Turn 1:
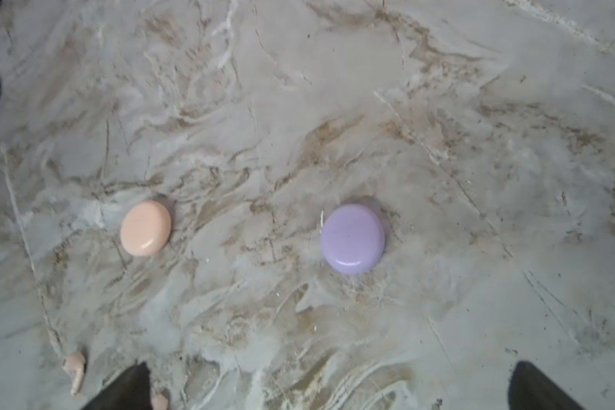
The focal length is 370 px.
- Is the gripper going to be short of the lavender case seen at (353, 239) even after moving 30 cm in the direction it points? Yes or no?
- no
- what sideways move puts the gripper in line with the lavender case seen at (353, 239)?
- right by 2.0 cm
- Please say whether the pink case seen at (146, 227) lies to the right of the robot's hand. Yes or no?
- no
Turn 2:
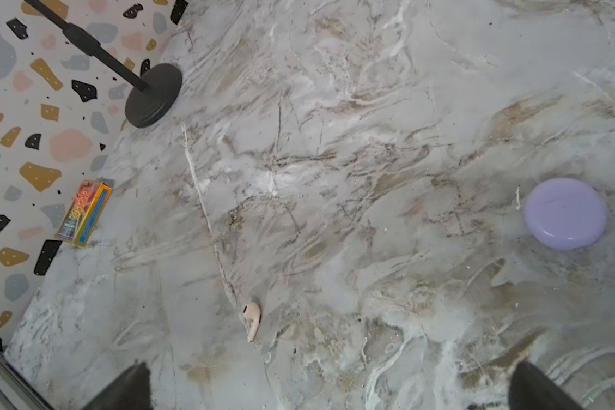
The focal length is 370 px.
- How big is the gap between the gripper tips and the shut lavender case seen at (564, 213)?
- 23.2 cm
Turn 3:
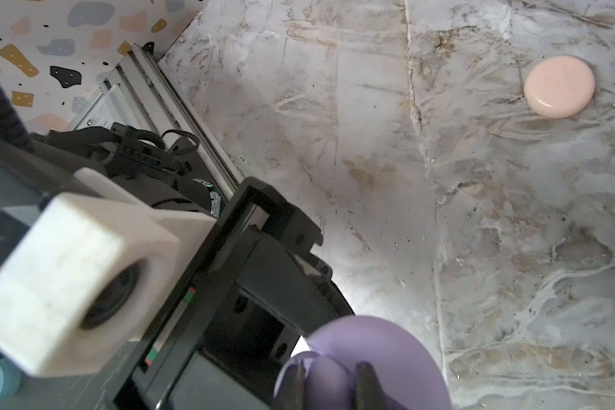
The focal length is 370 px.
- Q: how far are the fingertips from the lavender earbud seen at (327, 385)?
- 0.5 cm
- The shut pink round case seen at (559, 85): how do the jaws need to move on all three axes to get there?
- right by 18.9 cm, up by 1.4 cm and forward by 23.0 cm
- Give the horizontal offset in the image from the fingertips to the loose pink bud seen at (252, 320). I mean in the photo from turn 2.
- left by 7.1 cm
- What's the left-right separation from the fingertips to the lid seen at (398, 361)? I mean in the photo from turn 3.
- right by 2.0 cm
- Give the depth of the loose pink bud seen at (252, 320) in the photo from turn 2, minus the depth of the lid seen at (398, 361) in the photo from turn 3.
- 24.7 cm
